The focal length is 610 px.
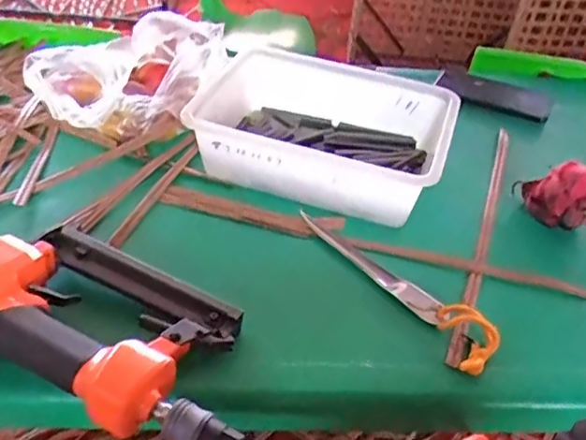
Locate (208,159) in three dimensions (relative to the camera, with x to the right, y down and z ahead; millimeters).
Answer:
(-90, -64, 646)

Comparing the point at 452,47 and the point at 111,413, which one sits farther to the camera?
the point at 452,47

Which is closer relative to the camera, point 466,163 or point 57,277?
point 57,277

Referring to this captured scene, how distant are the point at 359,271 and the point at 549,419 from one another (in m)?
0.20

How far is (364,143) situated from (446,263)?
0.667 feet

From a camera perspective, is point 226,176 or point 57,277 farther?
point 226,176

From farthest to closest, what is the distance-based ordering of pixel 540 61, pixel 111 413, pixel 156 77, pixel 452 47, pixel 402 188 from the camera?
pixel 452 47, pixel 540 61, pixel 156 77, pixel 402 188, pixel 111 413

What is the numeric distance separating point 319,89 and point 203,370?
398 mm

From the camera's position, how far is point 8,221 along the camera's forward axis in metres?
0.58

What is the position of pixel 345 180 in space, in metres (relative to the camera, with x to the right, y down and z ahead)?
(0.051, -0.039, 0.591)

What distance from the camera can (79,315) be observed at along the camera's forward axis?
0.51 meters

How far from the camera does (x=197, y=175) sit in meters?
0.67

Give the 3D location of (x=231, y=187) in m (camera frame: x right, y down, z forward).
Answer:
(-0.065, -0.034, 0.648)

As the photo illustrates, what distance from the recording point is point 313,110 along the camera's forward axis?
77.3 cm

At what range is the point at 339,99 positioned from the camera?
744 millimetres

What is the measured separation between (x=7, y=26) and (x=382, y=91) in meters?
0.57

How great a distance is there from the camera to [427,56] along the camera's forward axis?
78.40 inches

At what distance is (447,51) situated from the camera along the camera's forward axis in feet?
6.33

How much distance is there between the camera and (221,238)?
59.5cm

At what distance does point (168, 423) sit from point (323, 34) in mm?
1929

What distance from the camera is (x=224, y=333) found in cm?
47.9

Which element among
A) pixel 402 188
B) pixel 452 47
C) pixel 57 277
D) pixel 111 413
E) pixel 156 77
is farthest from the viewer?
pixel 452 47

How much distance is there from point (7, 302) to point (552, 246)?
50.6 cm
